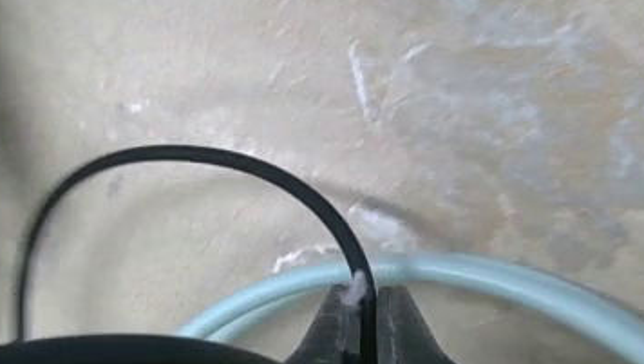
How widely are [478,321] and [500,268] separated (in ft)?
0.061

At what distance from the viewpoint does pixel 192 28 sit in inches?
8.84

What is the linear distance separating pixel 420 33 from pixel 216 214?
0.074 meters

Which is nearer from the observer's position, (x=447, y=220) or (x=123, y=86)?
(x=447, y=220)

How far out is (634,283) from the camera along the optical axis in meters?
0.193

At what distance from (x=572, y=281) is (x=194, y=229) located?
10.3cm

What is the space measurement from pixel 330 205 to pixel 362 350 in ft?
0.336

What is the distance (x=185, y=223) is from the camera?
0.726 ft

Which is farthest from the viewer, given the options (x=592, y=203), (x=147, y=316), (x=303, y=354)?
(x=147, y=316)

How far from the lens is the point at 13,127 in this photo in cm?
23.5

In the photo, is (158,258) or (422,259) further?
(158,258)

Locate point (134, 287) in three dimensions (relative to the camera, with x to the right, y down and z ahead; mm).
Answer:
(-52, 30, 224)

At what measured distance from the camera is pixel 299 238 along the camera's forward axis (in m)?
0.213

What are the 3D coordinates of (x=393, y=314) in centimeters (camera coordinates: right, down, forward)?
(1.2, 2.1, 12.4)

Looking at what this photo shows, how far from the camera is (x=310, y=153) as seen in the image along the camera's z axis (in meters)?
0.214

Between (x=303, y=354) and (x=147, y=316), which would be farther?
(x=147, y=316)

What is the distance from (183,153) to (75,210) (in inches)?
1.43

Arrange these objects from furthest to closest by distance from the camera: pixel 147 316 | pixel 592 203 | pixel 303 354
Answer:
pixel 147 316
pixel 592 203
pixel 303 354

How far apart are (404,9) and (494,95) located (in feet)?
0.109

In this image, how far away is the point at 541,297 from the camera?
182 mm

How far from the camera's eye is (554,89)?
0.200 meters

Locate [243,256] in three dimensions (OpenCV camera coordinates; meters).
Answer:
(-0.021, 0.021, 0.217)

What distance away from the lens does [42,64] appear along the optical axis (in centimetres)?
23.4
